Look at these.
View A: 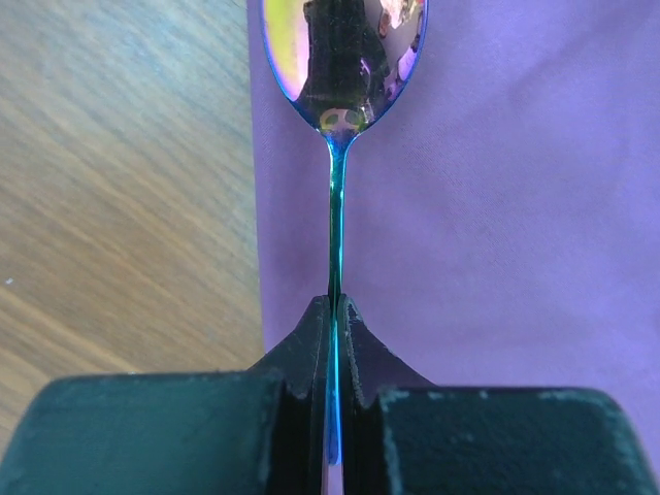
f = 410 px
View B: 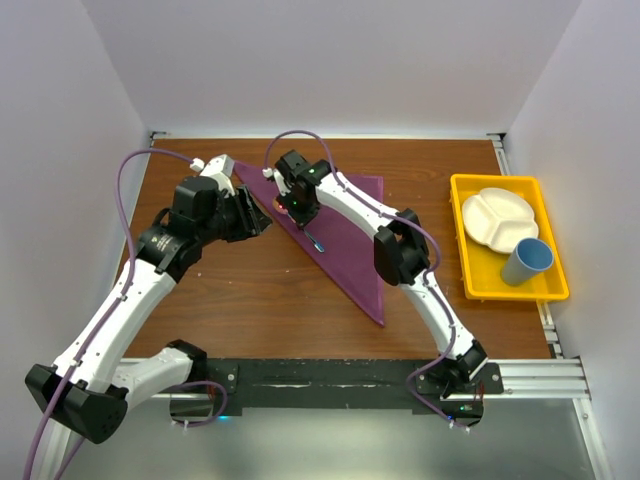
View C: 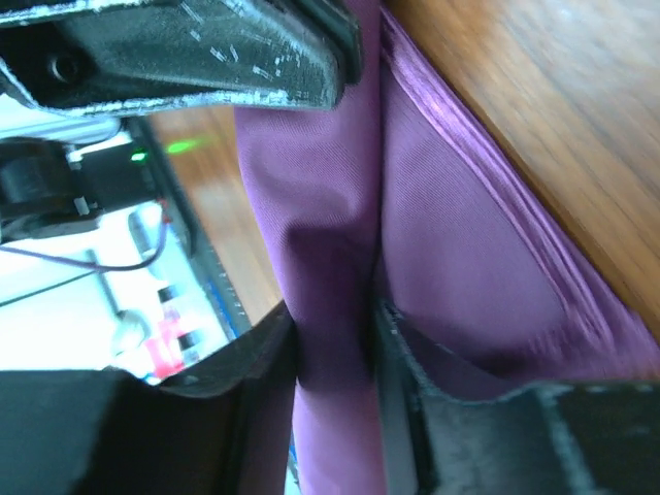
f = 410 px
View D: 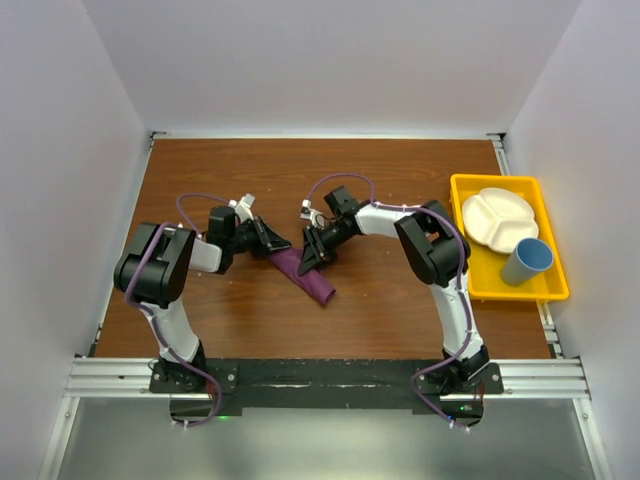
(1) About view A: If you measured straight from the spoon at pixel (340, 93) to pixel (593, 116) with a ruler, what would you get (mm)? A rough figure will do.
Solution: Straight line: 92mm.
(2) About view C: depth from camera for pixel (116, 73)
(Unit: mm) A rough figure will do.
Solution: Maybe 93mm.
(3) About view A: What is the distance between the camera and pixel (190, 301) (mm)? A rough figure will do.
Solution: Around 184mm.
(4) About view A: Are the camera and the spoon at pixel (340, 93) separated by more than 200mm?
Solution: no
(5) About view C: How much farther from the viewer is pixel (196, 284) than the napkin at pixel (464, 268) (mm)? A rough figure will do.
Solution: 384mm more distance.
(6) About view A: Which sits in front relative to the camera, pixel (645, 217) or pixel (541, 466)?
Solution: That's pixel (541, 466).
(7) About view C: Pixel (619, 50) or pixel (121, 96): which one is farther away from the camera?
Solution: The more distant is pixel (121, 96).
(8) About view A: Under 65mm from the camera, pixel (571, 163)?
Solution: no
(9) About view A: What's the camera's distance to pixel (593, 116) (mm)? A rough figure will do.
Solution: It's 136mm away.
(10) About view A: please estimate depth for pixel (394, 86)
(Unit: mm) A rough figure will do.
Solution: Pixel (394, 86) sits about 106mm away.
